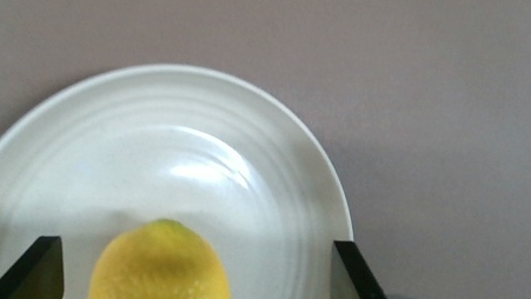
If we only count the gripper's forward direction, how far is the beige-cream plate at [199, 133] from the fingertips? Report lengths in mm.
roughly 76 millimeters
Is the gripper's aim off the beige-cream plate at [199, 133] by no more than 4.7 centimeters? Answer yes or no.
yes
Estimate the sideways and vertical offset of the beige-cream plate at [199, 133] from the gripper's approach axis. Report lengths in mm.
left: 4 millimeters and up: 33 millimeters
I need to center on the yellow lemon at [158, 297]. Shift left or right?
left
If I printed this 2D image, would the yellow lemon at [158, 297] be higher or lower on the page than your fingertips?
lower
